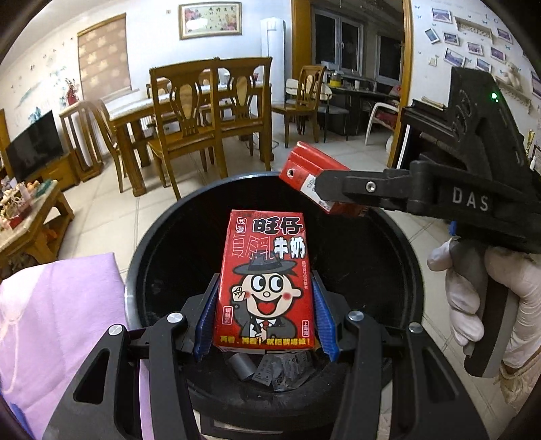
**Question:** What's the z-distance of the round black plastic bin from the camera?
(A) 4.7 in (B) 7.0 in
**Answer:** B

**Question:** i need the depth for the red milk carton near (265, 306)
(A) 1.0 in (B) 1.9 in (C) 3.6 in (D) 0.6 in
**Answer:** C

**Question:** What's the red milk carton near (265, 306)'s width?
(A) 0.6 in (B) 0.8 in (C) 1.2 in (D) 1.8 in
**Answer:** D

